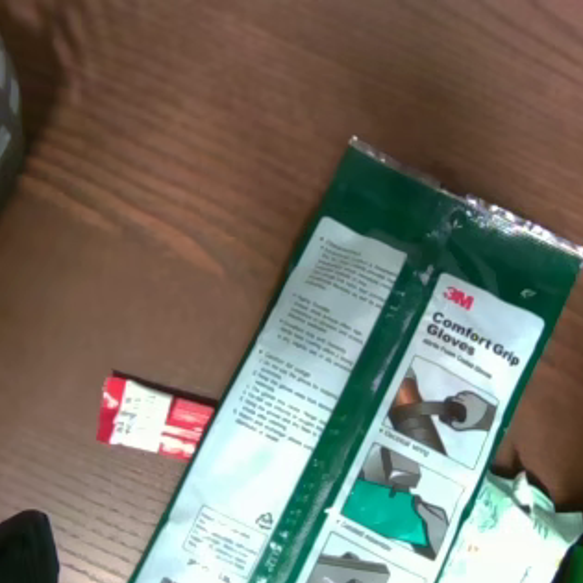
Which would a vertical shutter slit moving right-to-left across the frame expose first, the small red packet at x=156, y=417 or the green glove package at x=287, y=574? The green glove package.
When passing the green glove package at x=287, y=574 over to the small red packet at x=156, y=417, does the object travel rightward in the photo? No.
